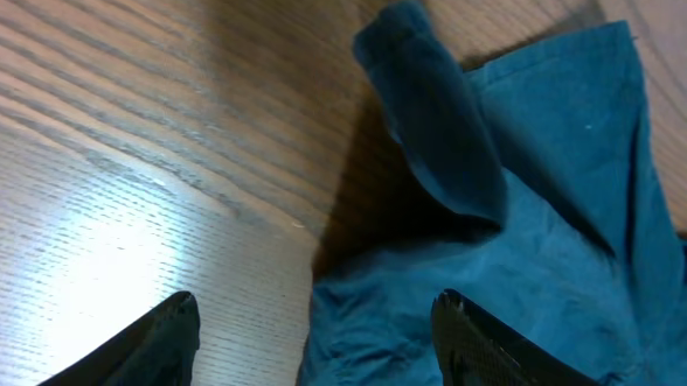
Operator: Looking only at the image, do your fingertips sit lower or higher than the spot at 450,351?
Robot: Higher.
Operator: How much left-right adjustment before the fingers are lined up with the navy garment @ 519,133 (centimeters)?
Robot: Right by 13.5 cm.
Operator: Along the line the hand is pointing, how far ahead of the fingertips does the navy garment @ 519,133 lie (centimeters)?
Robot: 16.8 cm.
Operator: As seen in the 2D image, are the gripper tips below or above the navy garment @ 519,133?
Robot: Below.
